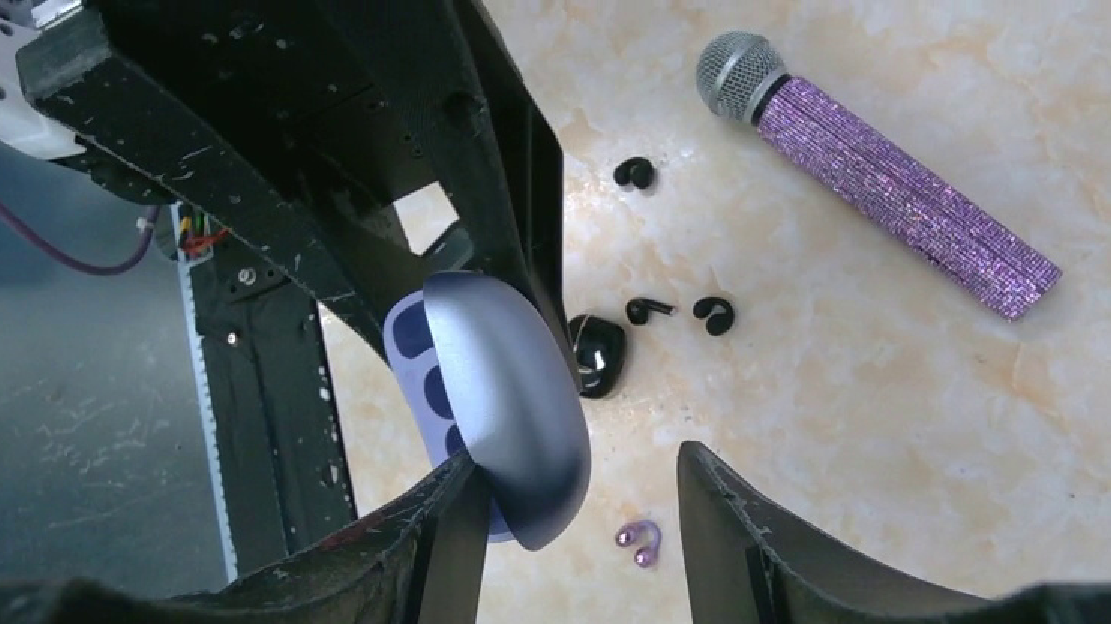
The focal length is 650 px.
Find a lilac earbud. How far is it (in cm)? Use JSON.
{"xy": [642, 543], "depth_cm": 42.5}
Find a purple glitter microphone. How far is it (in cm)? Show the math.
Pixel: (882, 173)
Opposite edges: (704, 49), (1032, 303)
Apparent size = sqrt((1032 - 704)^2 + (303 - 49)^2) = 415 px
Physical size: about 23.3 cm
Distance from the camera = focal length * physical size / apparent size = 650 * 23.3 / 415 = 36.5 cm
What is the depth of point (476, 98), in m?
0.133
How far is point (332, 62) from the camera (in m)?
0.140
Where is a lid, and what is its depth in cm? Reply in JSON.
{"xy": [515, 405], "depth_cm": 12.7}
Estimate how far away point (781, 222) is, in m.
0.411
